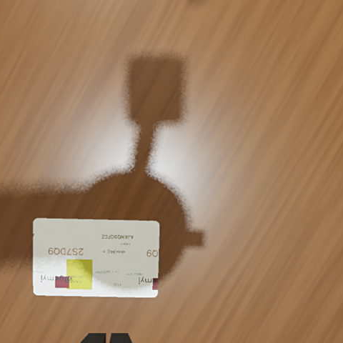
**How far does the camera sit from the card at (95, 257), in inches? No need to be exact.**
9 in.

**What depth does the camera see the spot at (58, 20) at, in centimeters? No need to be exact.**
22 cm.

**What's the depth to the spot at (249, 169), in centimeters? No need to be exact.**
23 cm.

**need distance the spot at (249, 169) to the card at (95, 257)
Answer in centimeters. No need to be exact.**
12 cm.

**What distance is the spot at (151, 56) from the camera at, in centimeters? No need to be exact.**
22 cm.

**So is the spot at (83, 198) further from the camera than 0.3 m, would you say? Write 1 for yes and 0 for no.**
0

